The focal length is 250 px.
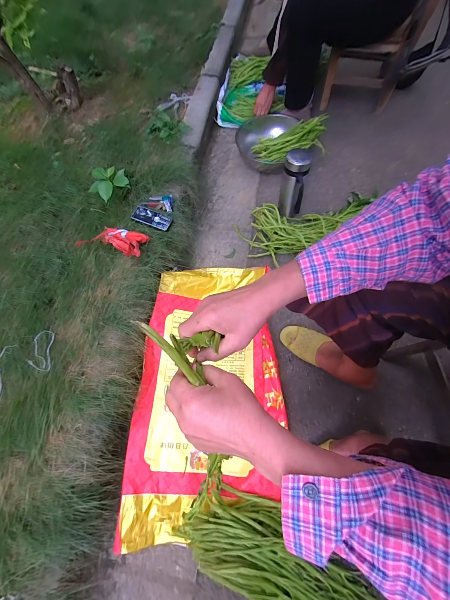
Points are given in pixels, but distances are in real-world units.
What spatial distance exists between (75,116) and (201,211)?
2.935 feet

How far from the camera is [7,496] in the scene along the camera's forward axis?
1.793 feet

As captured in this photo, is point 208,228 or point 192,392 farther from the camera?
point 208,228

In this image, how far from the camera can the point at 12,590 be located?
450 mm

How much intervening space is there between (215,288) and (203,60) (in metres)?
1.333

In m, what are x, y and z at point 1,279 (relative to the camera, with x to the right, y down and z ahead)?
(-0.698, -0.063, 0.791)

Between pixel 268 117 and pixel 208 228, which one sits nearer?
pixel 208 228

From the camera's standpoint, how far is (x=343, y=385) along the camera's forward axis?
686 millimetres

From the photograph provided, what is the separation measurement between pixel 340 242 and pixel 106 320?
22.55 inches

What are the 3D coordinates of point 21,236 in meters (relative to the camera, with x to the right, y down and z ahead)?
(-0.698, -0.217, 0.869)

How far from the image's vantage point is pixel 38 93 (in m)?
1.186

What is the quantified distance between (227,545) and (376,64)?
1.801 m

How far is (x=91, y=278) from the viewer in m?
0.788

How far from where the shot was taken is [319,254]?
313 mm

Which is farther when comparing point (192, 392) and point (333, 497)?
point (192, 392)

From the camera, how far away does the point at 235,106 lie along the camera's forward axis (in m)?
1.254

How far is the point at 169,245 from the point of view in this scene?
2.547 feet

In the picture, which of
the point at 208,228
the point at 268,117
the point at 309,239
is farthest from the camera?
the point at 268,117

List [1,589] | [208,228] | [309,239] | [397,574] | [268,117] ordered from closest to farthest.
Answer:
[397,574], [1,589], [309,239], [208,228], [268,117]

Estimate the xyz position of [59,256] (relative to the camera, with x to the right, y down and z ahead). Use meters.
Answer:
(-0.536, -0.142, 0.823)

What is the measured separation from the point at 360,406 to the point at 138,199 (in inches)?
37.12

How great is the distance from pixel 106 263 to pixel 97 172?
12.88 inches

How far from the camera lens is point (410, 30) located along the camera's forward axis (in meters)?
0.917
